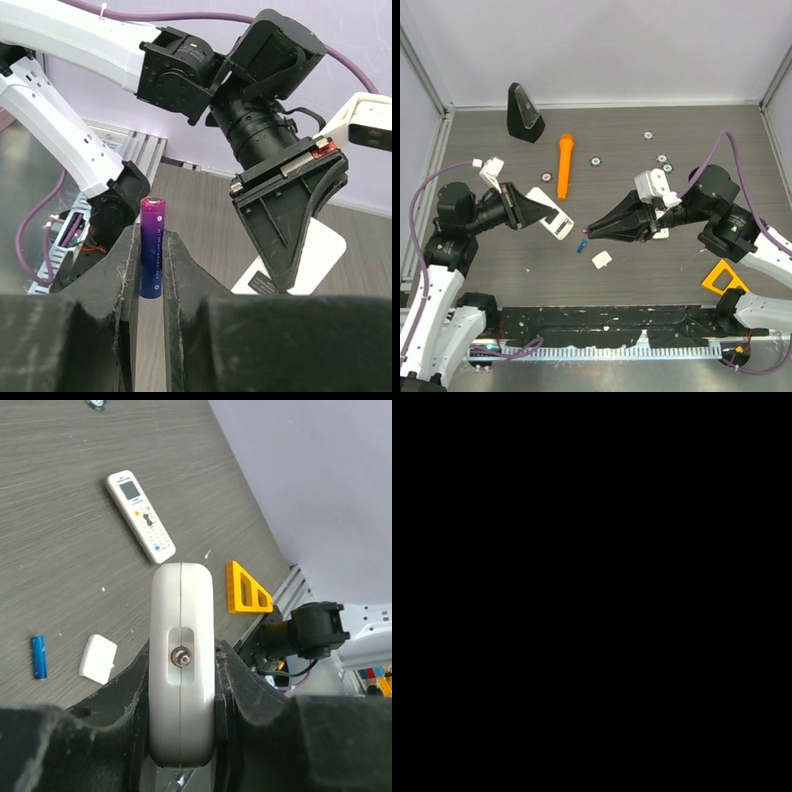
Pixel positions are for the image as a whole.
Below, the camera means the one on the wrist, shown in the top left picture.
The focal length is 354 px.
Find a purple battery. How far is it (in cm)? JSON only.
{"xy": [153, 246], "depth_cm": 14.4}
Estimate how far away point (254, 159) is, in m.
0.327
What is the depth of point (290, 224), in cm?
30.2
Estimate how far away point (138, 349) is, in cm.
48.8
